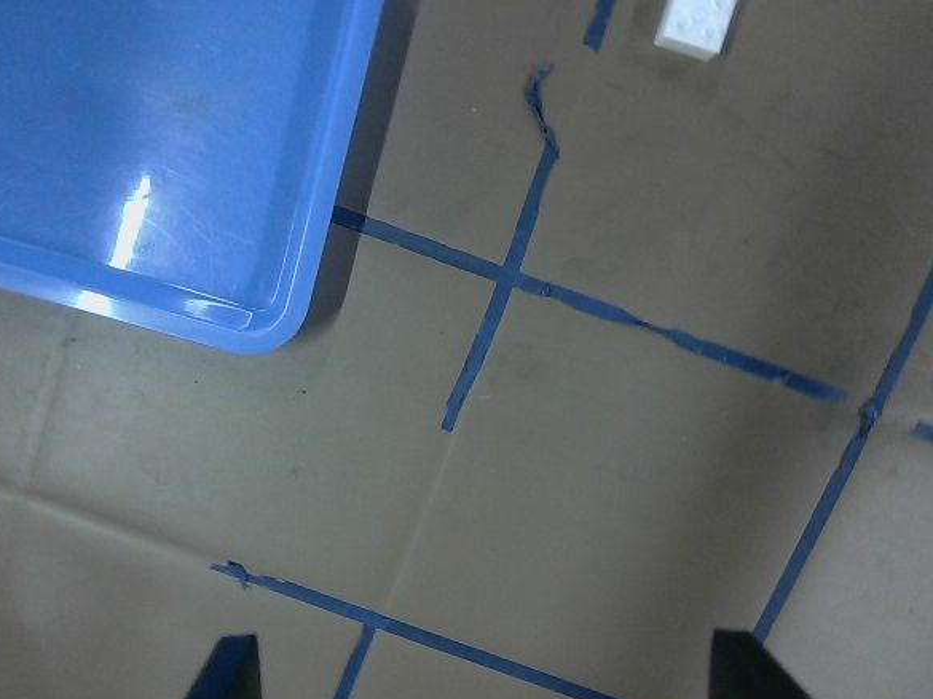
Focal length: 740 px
Query: Distance from the end of the fingers to the blue tray seen at [129, 160], please. No need to be exact.
Result: Approximately 387 millimetres.
